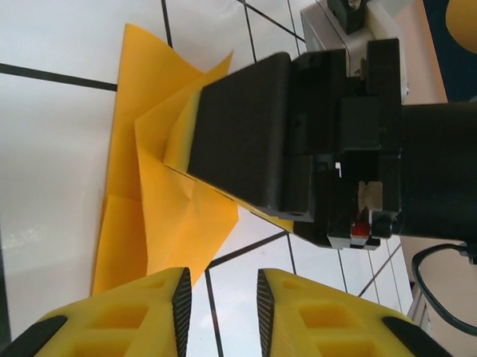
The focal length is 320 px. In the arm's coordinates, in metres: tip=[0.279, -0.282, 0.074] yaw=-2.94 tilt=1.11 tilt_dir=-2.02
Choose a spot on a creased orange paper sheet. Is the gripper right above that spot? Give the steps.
Creased orange paper sheet: at (165, 220)
Going straight down, the gripper lands at: (105, 279)
Offset right in the picture ≈ 0.027 m
Offset up in the picture ≈ 0.028 m
Picture right, in the arm's axes = (cos(yaw), sin(yaw)) = (cos(-2.94), sin(-2.94)) = (-0.980, -0.200)
Picture up, in the arm's axes = (-sin(yaw), cos(yaw)) = (0.200, -0.980)
Move = offset right · picture right + offset up · picture up = 0.027 · (-0.980, -0.200) + 0.028 · (0.200, -0.980) = (-0.021, -0.033) m
Target = tip + move = (0.279, -0.282) + (-0.021, -0.033) = (0.258, -0.315) m
Distance to move = √((-0.021)² + (-0.033)²) = 0.039 m
Lined up (within 0.02 m)? 0.039 ≥ 0.02, so no
